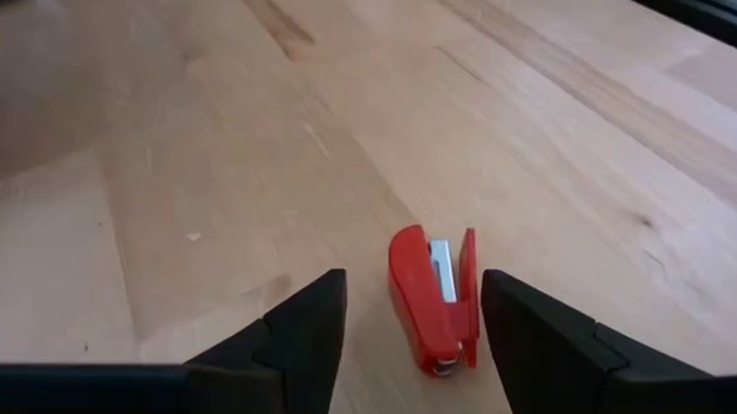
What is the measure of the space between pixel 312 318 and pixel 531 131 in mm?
130

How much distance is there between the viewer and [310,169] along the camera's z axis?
0.159 meters

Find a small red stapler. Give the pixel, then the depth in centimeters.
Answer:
(433, 301), 10.7 centimeters

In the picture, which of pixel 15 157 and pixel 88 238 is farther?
pixel 15 157

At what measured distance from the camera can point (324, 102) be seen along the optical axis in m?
0.185

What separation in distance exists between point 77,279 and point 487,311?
131 millimetres

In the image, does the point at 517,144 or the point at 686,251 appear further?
the point at 517,144

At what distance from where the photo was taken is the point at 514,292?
8.8cm

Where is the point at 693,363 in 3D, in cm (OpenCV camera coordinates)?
(8.7, 4.2, 10.5)

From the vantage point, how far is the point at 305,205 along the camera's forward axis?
0.148 metres

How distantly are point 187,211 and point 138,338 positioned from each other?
0.048 meters

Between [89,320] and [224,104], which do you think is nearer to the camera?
[89,320]

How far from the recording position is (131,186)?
0.522ft

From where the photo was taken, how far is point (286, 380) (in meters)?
0.059

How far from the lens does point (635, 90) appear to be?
0.584 feet

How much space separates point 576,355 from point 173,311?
4.41 inches

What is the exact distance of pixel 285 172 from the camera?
15.9cm

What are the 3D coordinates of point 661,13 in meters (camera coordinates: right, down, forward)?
(0.161, -0.107, 0.220)
